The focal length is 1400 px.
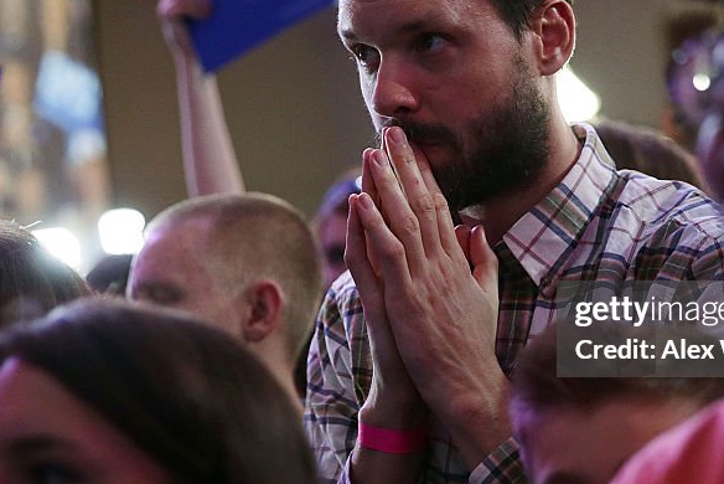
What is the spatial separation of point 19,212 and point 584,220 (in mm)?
5556

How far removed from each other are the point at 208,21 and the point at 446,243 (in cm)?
117

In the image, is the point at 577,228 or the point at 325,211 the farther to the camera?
the point at 325,211

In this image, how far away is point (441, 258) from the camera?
56.7 inches

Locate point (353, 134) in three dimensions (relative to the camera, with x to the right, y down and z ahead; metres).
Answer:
(-0.05, -0.61, 7.94)

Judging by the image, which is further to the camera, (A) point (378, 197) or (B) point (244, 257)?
(B) point (244, 257)

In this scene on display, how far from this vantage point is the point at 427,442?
1471 mm

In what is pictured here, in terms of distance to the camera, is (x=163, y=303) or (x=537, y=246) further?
(x=163, y=303)

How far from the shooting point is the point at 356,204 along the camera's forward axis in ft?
4.79

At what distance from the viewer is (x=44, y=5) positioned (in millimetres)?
6982

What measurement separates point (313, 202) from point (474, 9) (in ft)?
21.0

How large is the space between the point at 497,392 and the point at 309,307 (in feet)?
3.79

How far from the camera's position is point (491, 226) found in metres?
1.56

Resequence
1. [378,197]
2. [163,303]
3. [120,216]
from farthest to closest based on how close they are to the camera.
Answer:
[120,216]
[163,303]
[378,197]

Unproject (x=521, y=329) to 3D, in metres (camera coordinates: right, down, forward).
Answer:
(0.17, 0.09, 1.51)

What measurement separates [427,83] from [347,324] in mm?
294

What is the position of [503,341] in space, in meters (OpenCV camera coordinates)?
(0.15, 0.11, 1.52)

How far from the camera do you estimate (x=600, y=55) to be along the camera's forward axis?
6.57 meters

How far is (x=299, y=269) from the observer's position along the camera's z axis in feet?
8.22

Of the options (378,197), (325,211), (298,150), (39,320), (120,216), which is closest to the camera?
(39,320)

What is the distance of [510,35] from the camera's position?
1574mm

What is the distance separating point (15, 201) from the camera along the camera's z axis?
6749 mm

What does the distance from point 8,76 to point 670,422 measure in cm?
599
